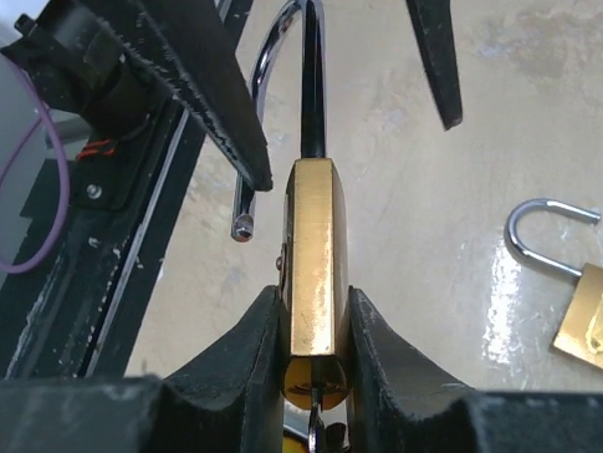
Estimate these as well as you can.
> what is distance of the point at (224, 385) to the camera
3.0 inches
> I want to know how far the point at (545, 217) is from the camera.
14.3 inches
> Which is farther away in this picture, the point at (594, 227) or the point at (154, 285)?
the point at (154, 285)
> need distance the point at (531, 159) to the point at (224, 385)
14.8 inches
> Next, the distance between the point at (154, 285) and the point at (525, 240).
12.0 inches
